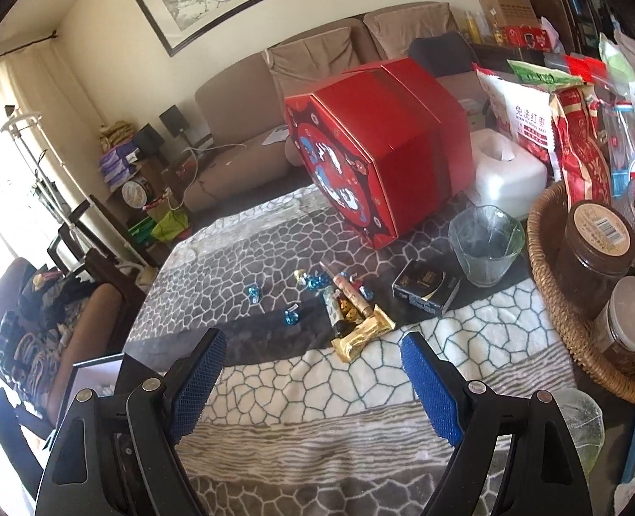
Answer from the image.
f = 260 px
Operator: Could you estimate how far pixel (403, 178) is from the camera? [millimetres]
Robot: 264 mm
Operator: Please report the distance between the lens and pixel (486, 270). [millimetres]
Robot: 248 mm
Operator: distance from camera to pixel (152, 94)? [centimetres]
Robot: 141.8 cm
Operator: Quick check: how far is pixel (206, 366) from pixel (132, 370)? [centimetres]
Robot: 34.1 cm
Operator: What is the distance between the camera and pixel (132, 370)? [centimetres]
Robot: 29.9 cm
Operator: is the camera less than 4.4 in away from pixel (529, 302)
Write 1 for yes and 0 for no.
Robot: 0
